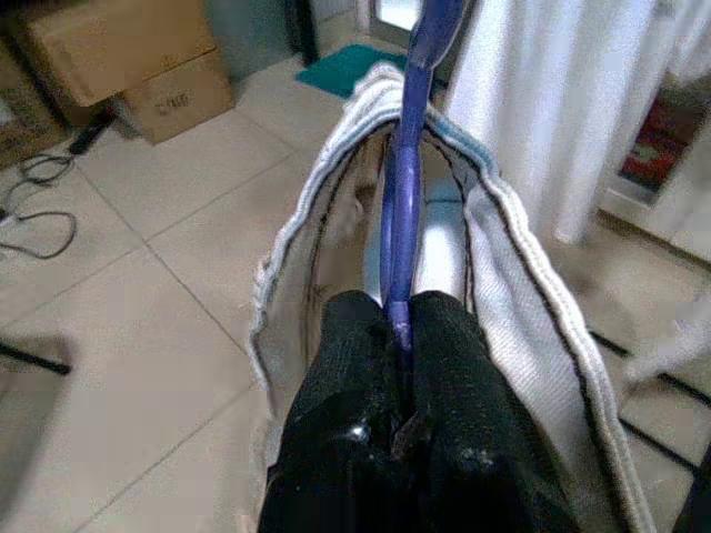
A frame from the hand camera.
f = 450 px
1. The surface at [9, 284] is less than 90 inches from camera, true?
Yes
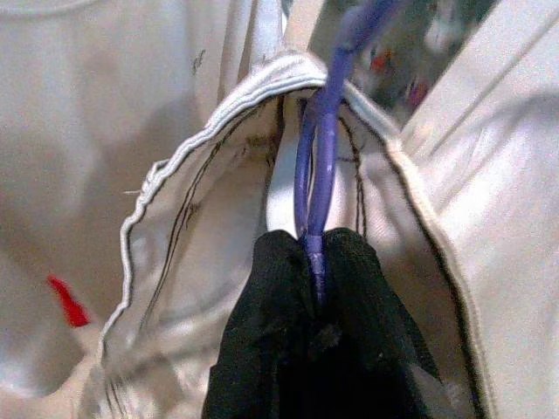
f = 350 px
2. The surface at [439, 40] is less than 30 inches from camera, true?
Yes
